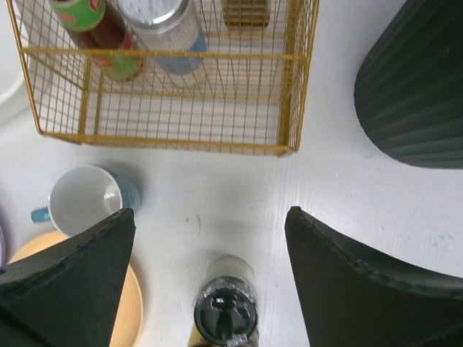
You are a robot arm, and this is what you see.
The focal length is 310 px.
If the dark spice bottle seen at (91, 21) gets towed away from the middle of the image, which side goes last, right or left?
right

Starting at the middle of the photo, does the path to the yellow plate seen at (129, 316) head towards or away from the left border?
towards

